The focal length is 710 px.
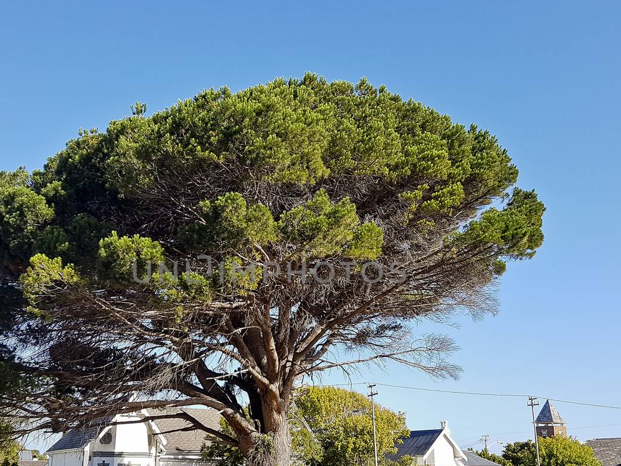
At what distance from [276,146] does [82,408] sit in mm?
8177

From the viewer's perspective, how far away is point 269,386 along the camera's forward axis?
17700mm

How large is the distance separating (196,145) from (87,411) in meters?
7.21

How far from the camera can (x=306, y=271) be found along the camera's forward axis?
1608 centimetres

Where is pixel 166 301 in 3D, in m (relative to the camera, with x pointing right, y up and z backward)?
(-2.90, -1.37, -14.00)

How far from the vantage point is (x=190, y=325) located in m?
15.7

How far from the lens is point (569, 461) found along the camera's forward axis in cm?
5900

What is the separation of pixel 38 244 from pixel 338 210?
6.58 meters

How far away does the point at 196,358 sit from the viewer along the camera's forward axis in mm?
16731

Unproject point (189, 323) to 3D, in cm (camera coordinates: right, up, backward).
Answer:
(-268, -201, -1545)

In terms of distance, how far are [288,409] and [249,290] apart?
16.3 ft

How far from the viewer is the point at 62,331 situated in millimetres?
16596

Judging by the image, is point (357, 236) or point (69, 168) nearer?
point (357, 236)

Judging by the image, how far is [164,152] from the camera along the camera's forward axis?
50.8 ft

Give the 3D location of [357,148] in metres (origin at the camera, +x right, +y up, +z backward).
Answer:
(1.04, 1.88, -16.04)

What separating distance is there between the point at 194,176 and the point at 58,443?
99.3 ft

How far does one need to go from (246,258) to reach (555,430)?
219 ft

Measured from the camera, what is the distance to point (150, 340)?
16515mm

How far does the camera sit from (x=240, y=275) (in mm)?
14608

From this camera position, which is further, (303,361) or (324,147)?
(303,361)

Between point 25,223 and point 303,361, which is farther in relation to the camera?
point 303,361
